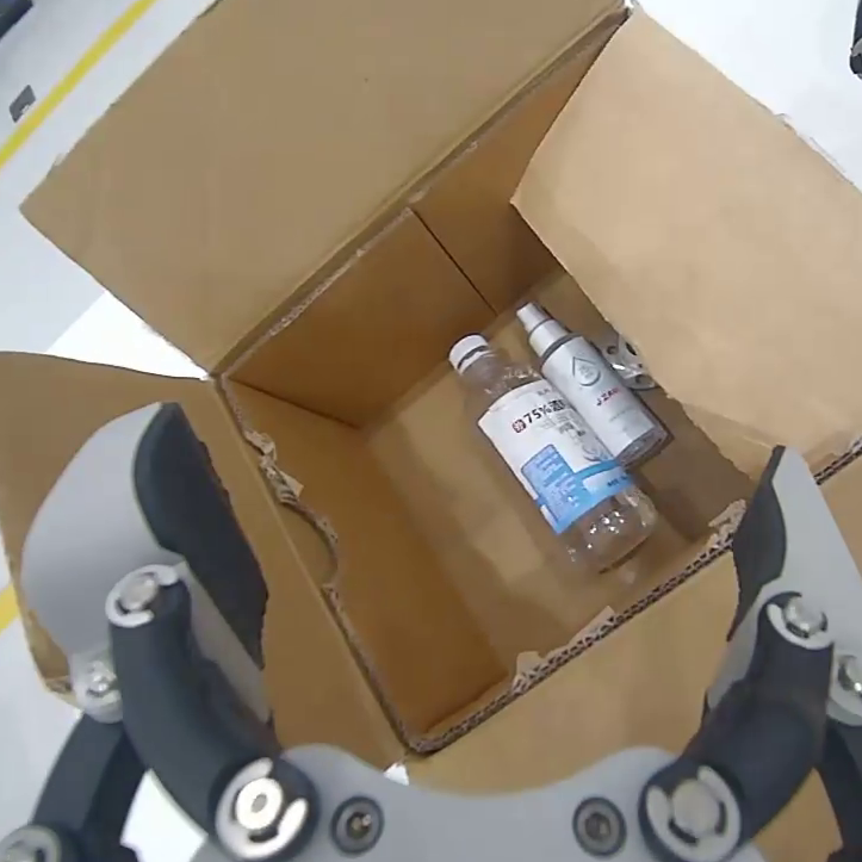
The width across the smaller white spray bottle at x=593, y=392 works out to 4 cm.
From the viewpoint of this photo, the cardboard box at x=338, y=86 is 29 cm away.
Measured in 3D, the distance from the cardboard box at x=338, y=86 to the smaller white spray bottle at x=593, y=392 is 23 cm.
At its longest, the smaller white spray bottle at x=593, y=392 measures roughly 14 cm.
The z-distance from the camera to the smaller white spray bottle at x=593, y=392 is 37 cm.
